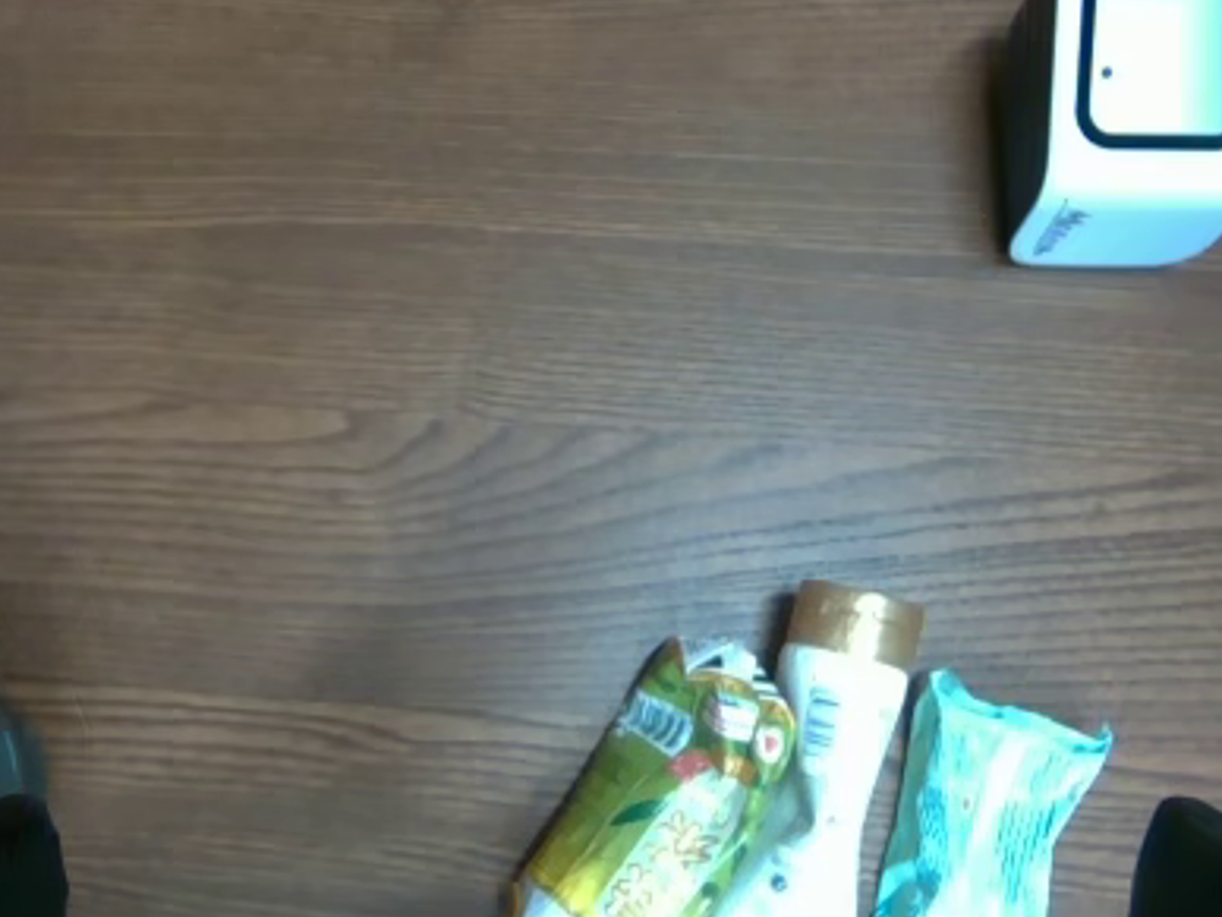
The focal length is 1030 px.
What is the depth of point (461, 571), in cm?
42.7
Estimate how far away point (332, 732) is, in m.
0.412
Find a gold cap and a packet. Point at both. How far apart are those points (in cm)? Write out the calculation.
Gold cap: pixel (861, 622), depth ≈ 37.5 cm
Packet: pixel (628, 871), depth ≈ 36.0 cm
Offset in the image plane ≈ 12.1 cm
Depth offset = 37.5 − 36.0 = 1.5 cm
Distance = √(offset in the image plane² + depth offset²) = √(12.1² + 1.5²) = 12.2 cm
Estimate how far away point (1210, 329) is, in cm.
45.7
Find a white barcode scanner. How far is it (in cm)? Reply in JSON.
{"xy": [1138, 61], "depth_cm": 40.2}
